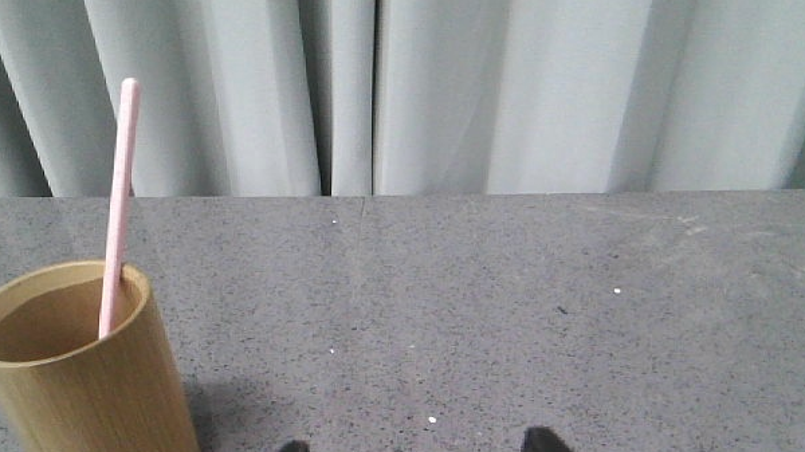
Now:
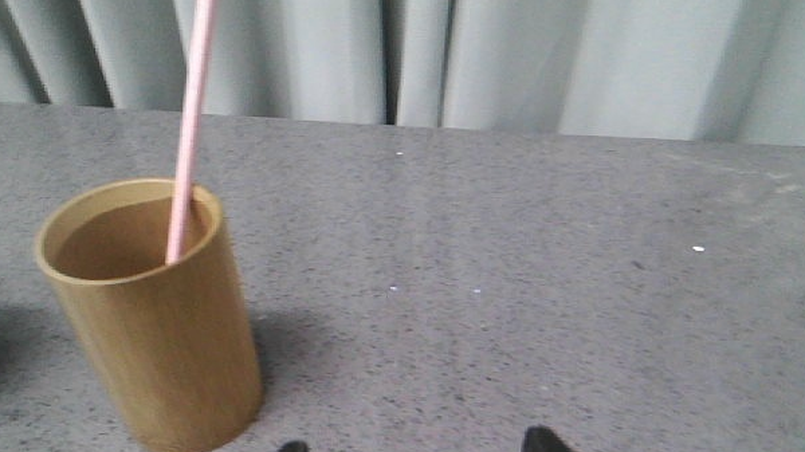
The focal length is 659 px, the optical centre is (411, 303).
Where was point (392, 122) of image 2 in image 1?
[327, 194]
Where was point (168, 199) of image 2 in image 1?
[99, 279]
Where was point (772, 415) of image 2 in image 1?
[692, 441]
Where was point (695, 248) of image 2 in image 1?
[614, 291]
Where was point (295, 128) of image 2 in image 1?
[232, 204]
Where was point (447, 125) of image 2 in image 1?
[379, 193]
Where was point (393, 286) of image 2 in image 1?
[331, 348]
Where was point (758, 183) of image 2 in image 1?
[669, 227]
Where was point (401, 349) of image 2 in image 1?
[340, 408]
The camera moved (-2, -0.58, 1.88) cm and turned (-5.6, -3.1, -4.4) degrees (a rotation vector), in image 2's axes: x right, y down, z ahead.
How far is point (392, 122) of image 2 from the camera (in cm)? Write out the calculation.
Match in image 1: (327, 194)
Lens distortion: small
Without the rotation = (327, 194) rotated by (5.6, 3.1, 4.4) degrees = (373, 122)
Shift in x = 373 − 392 = -19 px
Pixels from centre = 373 − 411 = -38 px
Depth = (focal length × move right − pixels from centre × move ahead) ÷ shift = (659 × (-2) − (-38) × 1.88) ÷ (-19) = (-1318 − (-71.44)) ÷ (-19) = -1246.56 ÷ (-19) = 65.6 cm
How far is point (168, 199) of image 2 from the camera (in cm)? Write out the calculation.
Match in image 1: (99, 279)
Lens distortion: small
Without the rotation = (99, 279) rotated by (5.6, 3.1, 4.4) degrees = (144, 193)
Shift in x = 144 − 168 = -24 px
Pixels from centre = 144 − 411 = -267 px
Depth = (focal length × move right − pixels from centre × move ahead) ÷ shift = (659 × (-2) − (-267) × 1.88) ÷ (-24) = (-1318 − (-501.96)) ÷ (-24) = -816.04 ÷ (-24) = 34.0 cm
